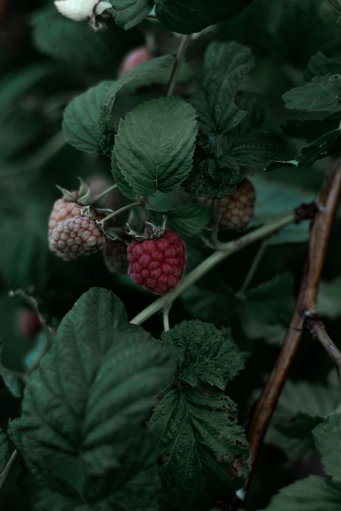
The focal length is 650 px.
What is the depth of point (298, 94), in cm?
20.6
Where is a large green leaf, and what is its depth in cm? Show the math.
Location: (101, 103)
Opposite edges: (67, 140), (173, 55)
Size in pixels = √((173 − 67)² + (140 − 55)²) = 136 px
Real size ≈ 4.6 cm
Distance from the camera = focal length × real size / size in pixels = 650 × 4.6 / 136 = 22.0 cm
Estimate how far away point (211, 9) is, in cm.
19.5
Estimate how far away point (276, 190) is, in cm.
29.4
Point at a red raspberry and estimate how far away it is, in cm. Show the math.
Location: (157, 262)
Opposite edges: (136, 282), (182, 240)
Size in pixels = √((182 − 136)² + (282 − 240)²) = 62 px
Real size ≈ 2.0 cm
Distance from the camera = focal length × real size / size in pixels = 650 × 2.0 / 62 = 21.0 cm
